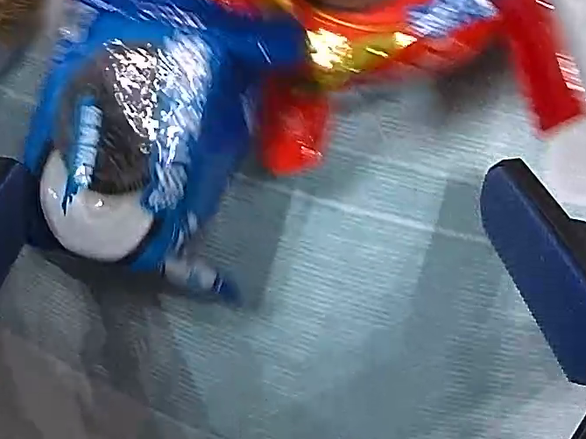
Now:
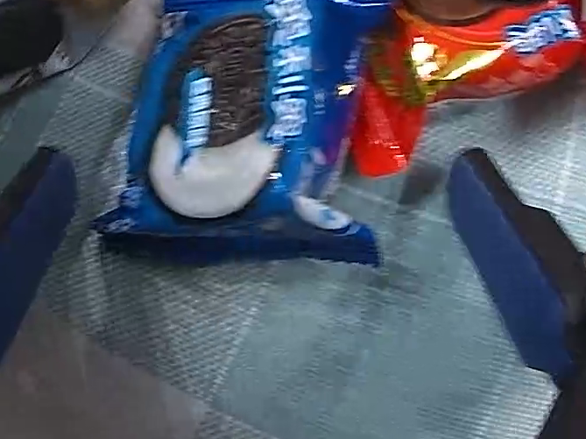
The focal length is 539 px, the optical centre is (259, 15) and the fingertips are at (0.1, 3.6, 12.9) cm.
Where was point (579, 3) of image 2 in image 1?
out of view
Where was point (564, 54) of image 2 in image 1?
[478, 34]
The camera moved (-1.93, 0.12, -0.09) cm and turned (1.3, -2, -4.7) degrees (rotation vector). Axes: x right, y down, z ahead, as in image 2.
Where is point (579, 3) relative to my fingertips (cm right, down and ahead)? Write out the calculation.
Same point in image 1: out of view, so can't triangulate
Depth ~ 11.5 cm
Right of the camera ~ 7.8 cm
Down from the camera ~ -0.3 cm
From the fingertips = (right, down, depth) - fingertips = (7.8, -0.3, 11.5) - (0.1, 3.6, 12.9) = (7.7, -3.9, -1.4) cm
Would the fingertips close on that exact spot? no
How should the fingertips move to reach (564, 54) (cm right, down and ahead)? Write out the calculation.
Same point in image 1: (478, 34)
Lens distortion: too large to triangulate
Depth ~ 10.9 cm
Right of the camera ~ 7.0 cm
Down from the camera ~ 0.9 cm
From the fingertips = (right, down, depth) - fingertips = (7.0, 0.9, 10.9) - (0.1, 3.6, 12.9) = (6.9, -2.7, -2.0) cm
Would the fingertips close on that exact spot? no
